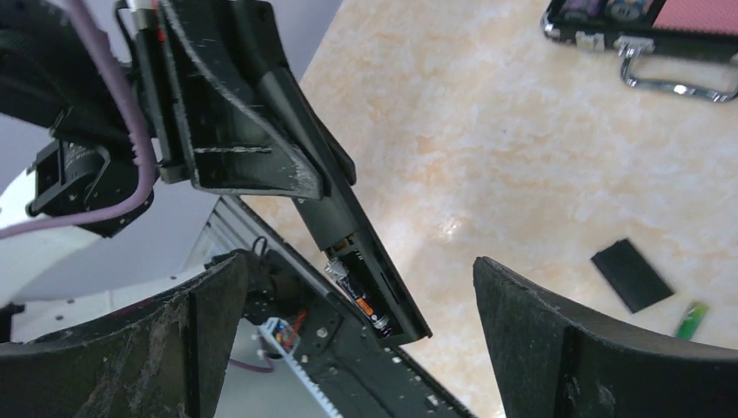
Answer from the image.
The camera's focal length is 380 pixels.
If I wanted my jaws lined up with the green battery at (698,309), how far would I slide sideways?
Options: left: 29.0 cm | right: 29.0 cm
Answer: right: 29.0 cm
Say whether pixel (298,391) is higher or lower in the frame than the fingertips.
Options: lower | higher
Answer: lower
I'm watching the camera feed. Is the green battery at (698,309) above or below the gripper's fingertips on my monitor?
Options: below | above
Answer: below
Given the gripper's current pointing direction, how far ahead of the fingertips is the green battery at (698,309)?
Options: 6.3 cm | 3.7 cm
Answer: 6.3 cm
